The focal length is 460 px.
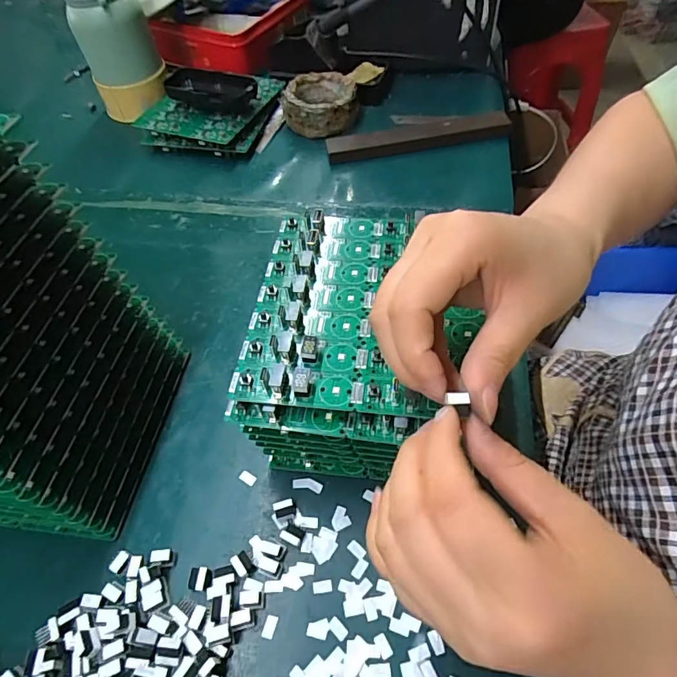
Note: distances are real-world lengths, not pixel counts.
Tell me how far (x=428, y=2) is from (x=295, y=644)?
0.672 metres

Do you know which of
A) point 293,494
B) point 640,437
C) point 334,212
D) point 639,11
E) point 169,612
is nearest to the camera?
point 640,437

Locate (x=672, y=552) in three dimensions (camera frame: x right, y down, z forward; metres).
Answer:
(0.138, 0.088, 0.192)

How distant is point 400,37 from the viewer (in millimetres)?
601

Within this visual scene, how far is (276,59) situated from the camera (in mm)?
630

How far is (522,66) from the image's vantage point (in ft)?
4.359

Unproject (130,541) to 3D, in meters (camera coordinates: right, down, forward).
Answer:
(-0.132, 0.129, 0.295)

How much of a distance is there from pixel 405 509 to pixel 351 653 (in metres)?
0.148

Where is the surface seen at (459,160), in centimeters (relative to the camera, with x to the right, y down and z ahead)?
(13.3, -19.5, 51.1)

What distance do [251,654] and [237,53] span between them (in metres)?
0.672

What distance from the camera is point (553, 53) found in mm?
1318

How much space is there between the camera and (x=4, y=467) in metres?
0.236

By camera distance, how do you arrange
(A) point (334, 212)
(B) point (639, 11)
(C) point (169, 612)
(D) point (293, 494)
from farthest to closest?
(B) point (639, 11), (A) point (334, 212), (D) point (293, 494), (C) point (169, 612)

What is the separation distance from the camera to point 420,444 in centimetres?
17.5

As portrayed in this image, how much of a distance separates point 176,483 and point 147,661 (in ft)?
0.335

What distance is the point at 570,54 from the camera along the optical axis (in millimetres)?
1344

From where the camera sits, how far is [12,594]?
0.284 meters

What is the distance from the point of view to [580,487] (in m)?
0.343

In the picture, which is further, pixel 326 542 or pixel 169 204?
pixel 169 204

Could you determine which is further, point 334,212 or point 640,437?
point 334,212

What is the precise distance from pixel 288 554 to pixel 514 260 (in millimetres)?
218

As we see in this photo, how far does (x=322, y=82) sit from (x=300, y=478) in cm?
49.0

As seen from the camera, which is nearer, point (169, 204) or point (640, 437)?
point (640, 437)
